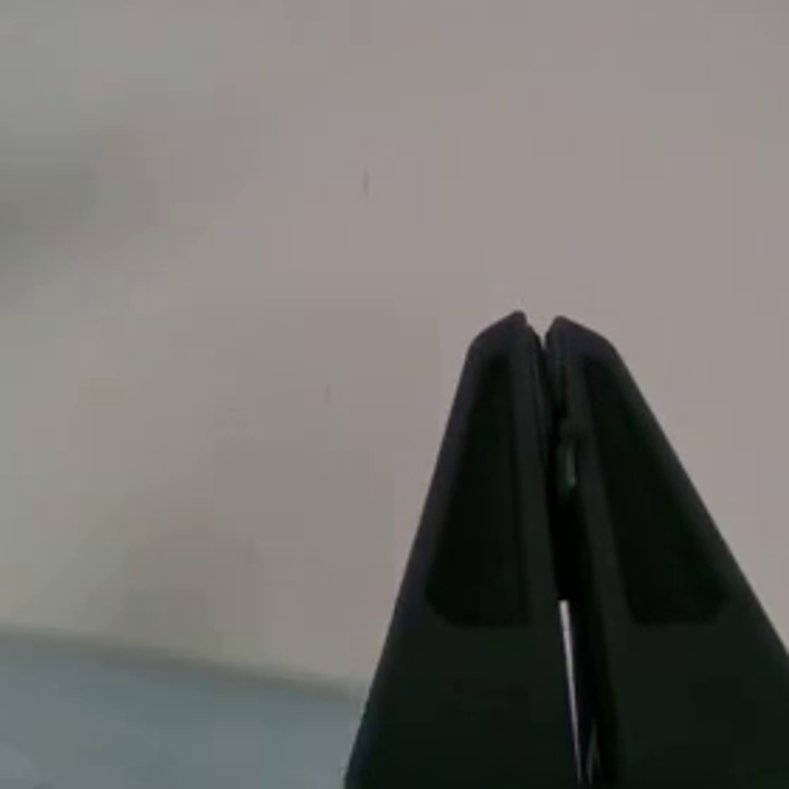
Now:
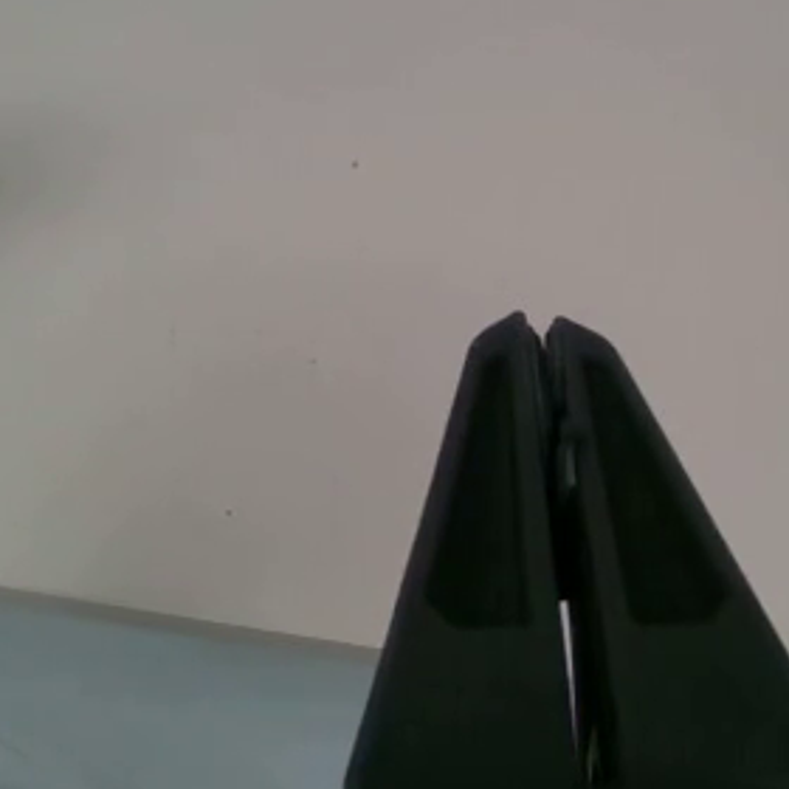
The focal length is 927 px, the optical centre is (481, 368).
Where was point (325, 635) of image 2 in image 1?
[341, 672]
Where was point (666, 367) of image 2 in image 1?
[676, 386]
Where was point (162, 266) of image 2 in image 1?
[170, 293]
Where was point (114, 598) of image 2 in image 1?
[136, 636]
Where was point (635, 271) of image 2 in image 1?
[643, 286]
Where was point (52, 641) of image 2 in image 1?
[79, 674]
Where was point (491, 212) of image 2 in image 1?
[497, 228]
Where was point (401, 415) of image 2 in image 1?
[412, 443]
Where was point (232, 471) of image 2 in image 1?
[247, 505]
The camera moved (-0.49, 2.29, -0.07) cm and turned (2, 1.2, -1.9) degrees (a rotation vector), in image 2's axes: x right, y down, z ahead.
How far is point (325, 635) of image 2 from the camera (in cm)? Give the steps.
In image 1: (341, 672)
Lens distortion: small
Corrected for the turn = (341, 672) rotated by (-2, -1.2, 1.9) degrees = (309, 704)
Disparity in y = 704 - 635 = 69 px
Pixels from centre = 704 - 368 = 336 px
Depth = (focal length * move down - pixels from centre * move ahead) / disparity = (927 * 2.29 - 336 * (-0.07)) / 69 = (2122.83 - (-23.52)) / 69 = 2146.35 / 69 = 31.1 cm
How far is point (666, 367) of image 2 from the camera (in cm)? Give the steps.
In image 1: (676, 386)
Lens distortion: small
Corrected for the turn = (676, 386) rotated by (-2, -1.2, 1.9) degrees = (655, 424)
Disparity in y = 424 - 367 = 57 px
Pixels from centre = 424 - 368 = 56 px
Depth = (focal length * move down - pixels from centre * move ahead) / disparity = (927 * 2.29 - 56 * (-0.07)) / 57 = (2122.83 - (-3.92)) / 57 = 2126.75 / 57 = 37.3 cm
